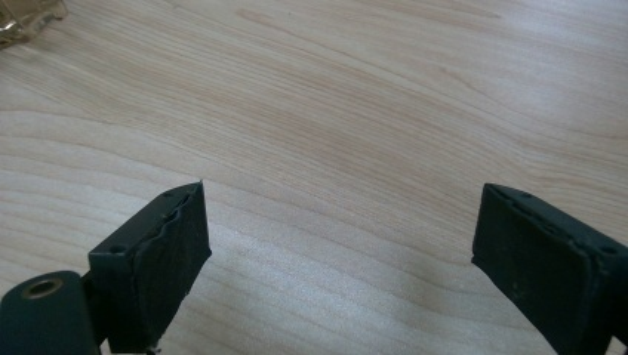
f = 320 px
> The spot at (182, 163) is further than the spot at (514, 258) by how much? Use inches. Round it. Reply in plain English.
The spot at (182, 163) is farther by 2 inches.
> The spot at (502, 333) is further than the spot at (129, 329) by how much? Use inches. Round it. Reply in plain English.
The spot at (502, 333) is farther by 2 inches.
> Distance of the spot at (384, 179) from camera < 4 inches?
no
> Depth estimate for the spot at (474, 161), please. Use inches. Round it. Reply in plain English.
Looks like 6 inches.
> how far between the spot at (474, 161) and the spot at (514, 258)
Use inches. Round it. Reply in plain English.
roughly 3 inches
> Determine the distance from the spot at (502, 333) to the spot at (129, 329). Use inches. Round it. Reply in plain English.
Approximately 4 inches.
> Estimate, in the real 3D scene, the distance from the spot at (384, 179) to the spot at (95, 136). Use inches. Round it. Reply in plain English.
5 inches or so.
